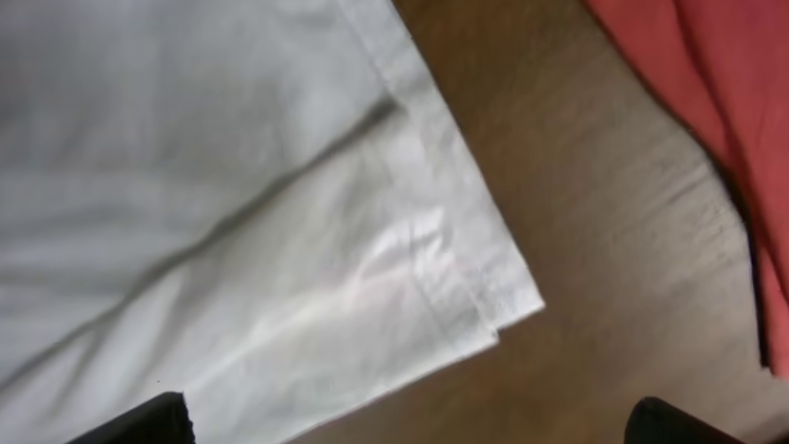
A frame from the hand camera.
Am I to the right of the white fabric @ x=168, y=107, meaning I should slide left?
Yep.

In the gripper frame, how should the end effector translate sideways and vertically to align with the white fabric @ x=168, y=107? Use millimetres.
left by 112; up by 42

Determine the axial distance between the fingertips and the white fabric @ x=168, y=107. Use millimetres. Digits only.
149

